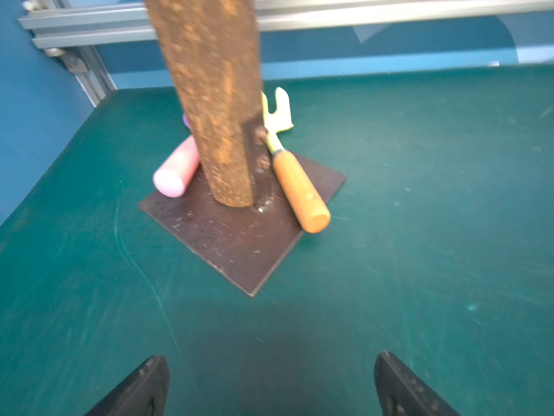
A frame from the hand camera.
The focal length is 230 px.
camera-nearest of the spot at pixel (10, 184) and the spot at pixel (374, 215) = spot at pixel (374, 215)
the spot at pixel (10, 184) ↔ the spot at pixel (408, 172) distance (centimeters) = 42.2
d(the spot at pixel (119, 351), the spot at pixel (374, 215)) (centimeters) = 20.6
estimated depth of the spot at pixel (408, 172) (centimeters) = 22.2
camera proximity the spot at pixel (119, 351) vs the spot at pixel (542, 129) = spot at pixel (119, 351)
